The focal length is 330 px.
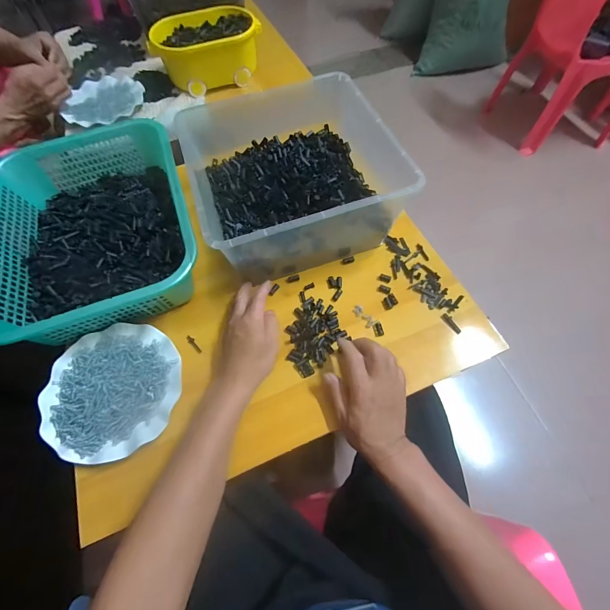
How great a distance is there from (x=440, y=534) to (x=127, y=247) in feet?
1.898

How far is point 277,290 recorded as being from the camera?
0.528 metres

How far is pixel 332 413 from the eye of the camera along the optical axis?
1.396ft

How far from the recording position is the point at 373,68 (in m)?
1.803

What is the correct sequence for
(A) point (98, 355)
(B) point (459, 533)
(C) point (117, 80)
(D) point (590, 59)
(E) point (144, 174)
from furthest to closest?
(D) point (590, 59)
(C) point (117, 80)
(E) point (144, 174)
(A) point (98, 355)
(B) point (459, 533)

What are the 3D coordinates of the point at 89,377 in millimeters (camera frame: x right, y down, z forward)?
(-294, 99, 450)

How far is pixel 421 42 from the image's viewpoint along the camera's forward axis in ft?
5.266

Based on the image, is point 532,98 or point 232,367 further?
point 532,98

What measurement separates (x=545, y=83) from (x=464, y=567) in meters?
1.950

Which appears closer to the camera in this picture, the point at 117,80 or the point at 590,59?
the point at 117,80

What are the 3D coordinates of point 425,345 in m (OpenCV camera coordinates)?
(0.173, 0.059, 0.477)

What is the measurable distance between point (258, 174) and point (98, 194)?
12.22 inches

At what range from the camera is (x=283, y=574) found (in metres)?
0.416

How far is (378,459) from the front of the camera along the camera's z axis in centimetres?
38.2

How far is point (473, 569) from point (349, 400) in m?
0.198

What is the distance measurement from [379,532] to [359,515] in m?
0.036

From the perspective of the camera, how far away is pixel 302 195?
1.810 ft

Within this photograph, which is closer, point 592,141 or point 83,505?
point 83,505

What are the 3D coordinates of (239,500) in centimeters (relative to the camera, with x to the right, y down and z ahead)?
(-8.8, 26.1, 44.0)

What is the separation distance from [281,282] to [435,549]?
1.272 ft

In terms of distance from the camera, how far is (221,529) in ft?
1.375

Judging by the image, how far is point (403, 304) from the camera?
509mm

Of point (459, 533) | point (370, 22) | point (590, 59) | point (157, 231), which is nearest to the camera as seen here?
point (459, 533)
